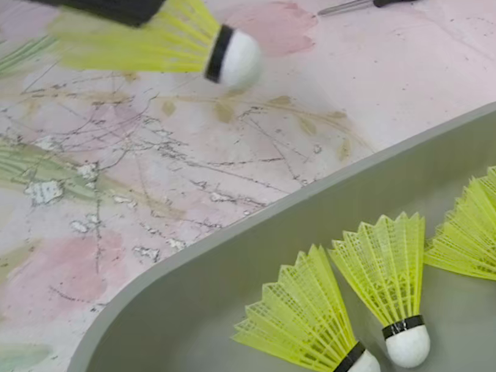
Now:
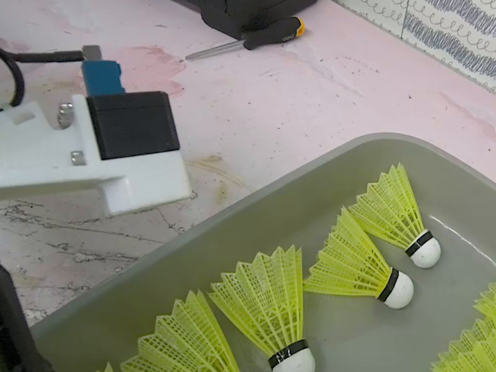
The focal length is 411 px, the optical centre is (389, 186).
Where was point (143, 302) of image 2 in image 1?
[269, 250]
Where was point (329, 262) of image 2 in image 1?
[454, 236]
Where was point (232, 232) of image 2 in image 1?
[356, 191]
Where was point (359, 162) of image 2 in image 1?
[492, 130]
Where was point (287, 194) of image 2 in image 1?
[413, 158]
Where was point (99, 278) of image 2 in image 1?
[230, 219]
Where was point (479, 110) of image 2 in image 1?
out of view
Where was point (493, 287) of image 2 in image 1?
out of view
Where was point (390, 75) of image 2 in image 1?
out of view
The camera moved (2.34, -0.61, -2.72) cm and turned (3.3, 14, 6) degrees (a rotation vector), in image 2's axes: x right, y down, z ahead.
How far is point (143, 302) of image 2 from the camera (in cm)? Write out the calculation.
Match in image 1: (269, 250)
Lens distortion: small, but non-square pixels can throw off triangulation
Estimated depth ≈ 24.8 cm
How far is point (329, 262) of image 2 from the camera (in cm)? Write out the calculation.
Match in image 1: (454, 236)
Lens distortion: small
With the camera's turn undone = (454, 236) rotated by (-3.3, -14, -6) degrees = (359, 258)
Parallax in x = 359 − 329 = 30 px
Pixels from centre = 359 − 389 = -30 px
Depth = (focal length × move right − pixels from centre × move ahead) / parallax = (411 × 2.34 − (-30) × (-2.72)) / 30 = (961.74 − 81.6) / 30 = 880.14 / 30 = 29.3 cm
